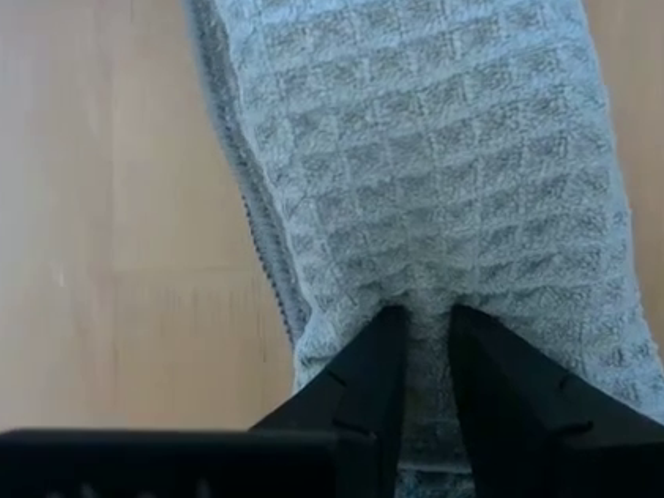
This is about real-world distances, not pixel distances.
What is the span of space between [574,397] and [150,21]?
12.2 cm

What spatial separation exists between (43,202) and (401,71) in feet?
0.327

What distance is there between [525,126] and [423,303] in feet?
0.123

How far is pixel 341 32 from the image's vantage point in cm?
9.5

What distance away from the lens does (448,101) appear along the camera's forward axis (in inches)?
3.58

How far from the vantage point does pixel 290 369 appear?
4.58 inches

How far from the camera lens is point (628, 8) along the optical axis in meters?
0.091

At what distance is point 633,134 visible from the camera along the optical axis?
91 mm

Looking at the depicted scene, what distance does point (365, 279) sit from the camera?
9.7 cm

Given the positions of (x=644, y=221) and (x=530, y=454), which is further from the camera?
(x=644, y=221)

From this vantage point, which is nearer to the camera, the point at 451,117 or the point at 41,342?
the point at 451,117

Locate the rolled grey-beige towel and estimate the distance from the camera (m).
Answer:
(423, 164), 0.093 m

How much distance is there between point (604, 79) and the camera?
0.093 meters

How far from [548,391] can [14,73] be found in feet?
0.484

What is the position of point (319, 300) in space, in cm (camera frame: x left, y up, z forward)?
(0.2, -1.0, 10.0)

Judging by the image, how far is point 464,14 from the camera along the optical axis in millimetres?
90

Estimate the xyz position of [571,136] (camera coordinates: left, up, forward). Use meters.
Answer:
(-0.043, 0.020, 0.087)

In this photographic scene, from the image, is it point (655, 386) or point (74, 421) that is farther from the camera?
point (74, 421)
